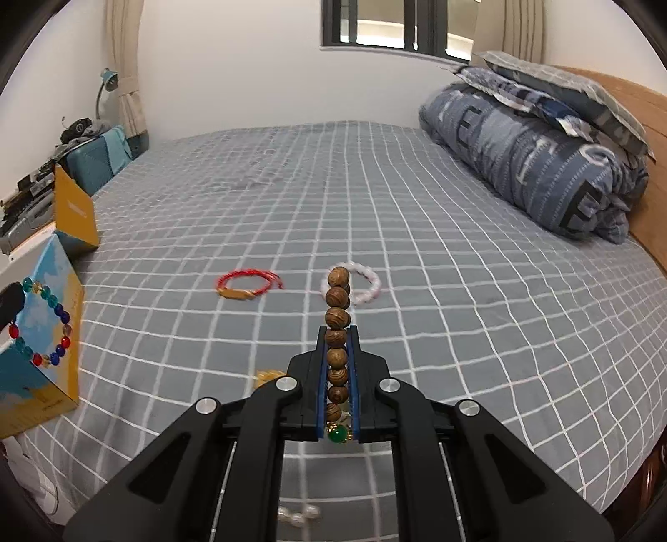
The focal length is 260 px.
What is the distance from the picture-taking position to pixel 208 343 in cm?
22.9

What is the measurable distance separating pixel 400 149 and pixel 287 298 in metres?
0.778

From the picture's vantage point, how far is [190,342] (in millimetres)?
228

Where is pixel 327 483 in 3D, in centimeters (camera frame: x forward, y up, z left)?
(13.7, -15.1, 1.0)

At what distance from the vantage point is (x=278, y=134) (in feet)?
3.111

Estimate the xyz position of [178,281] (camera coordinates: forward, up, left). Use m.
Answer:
(0.302, -0.013, 0.223)

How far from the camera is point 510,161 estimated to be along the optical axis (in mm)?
503

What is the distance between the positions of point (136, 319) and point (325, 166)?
25.03 inches

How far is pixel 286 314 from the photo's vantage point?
10.40 inches

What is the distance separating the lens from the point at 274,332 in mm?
246

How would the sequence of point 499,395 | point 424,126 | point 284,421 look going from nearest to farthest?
point 284,421
point 499,395
point 424,126

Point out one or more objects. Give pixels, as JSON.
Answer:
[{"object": "brown wooden bead bracelet", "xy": [336, 333]}]

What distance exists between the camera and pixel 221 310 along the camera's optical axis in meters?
0.263

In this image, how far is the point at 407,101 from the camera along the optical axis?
958 millimetres

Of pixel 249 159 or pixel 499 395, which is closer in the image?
pixel 499 395

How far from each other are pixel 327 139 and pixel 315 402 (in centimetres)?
98.8

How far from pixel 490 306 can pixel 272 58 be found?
1.221 meters

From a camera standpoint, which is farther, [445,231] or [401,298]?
[445,231]
